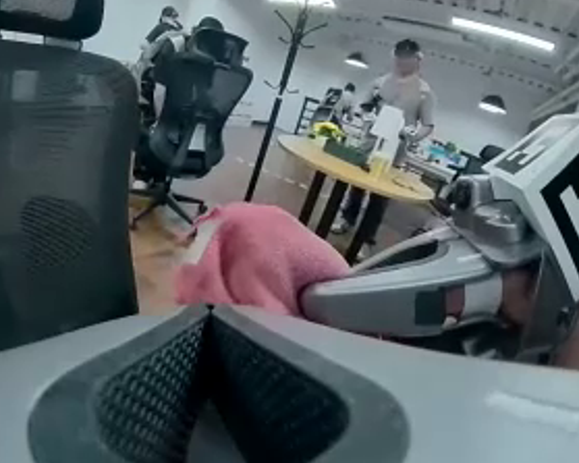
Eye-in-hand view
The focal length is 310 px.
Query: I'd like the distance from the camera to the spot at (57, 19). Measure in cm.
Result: 29 cm.
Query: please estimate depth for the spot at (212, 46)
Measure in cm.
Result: 129 cm.
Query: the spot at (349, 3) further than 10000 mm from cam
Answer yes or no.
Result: No.
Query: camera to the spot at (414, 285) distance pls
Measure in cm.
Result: 17 cm.
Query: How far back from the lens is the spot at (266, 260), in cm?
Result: 18 cm.
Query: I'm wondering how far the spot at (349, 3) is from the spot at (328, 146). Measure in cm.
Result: 387 cm.
